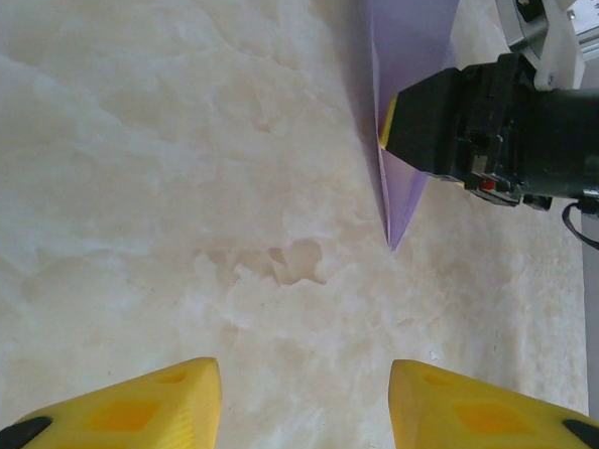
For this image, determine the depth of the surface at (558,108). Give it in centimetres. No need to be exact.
20 centimetres
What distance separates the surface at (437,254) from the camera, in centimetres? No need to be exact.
33 centimetres
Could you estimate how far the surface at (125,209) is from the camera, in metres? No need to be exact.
0.17 metres
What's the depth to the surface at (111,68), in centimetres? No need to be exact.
17 centimetres
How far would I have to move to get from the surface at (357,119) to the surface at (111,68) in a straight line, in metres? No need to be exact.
0.16 metres
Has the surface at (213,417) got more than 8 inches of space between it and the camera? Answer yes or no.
No
